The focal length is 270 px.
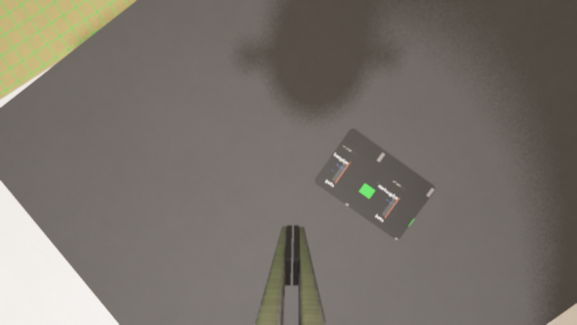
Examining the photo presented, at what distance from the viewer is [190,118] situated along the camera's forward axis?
0.717 ft

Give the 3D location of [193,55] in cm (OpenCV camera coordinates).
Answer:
(-7.6, -8.5, 21.6)

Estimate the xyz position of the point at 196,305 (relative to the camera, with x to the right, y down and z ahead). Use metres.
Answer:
(-0.077, 0.120, 0.227)

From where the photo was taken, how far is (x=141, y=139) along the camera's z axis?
0.719 feet

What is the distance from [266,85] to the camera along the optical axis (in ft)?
0.714

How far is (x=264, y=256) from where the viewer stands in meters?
0.225

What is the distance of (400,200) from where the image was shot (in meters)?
0.223

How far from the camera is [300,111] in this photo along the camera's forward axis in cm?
21.9

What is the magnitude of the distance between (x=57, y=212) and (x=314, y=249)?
0.213 meters

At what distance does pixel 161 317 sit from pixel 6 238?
143 mm

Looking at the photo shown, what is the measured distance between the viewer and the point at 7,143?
21.8cm

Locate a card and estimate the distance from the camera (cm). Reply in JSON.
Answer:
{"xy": [374, 184], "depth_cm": 22.2}

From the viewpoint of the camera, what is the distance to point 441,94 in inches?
8.64

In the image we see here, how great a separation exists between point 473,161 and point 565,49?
0.115 m

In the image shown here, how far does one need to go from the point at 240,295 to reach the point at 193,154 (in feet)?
0.405
